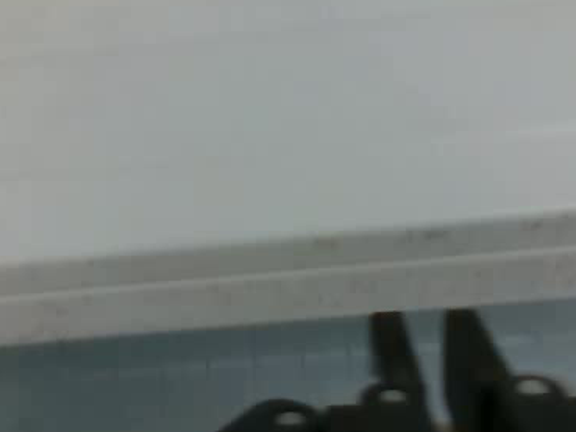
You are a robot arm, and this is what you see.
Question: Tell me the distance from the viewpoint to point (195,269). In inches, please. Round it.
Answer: about 9 inches

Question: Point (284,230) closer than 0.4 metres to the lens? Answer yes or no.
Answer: yes

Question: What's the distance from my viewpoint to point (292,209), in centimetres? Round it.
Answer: about 21 centimetres

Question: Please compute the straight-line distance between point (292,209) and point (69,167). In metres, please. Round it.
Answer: about 0.05 metres

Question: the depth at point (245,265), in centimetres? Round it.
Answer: about 22 centimetres

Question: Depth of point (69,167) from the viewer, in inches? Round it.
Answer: about 9 inches

